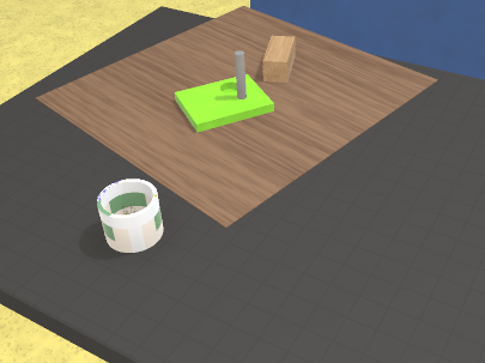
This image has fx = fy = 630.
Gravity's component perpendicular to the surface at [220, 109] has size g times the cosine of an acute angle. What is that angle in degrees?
0

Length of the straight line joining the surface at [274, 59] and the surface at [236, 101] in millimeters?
88

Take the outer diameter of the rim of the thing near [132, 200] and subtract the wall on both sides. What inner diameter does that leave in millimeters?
49

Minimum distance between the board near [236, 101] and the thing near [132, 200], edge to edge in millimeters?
148

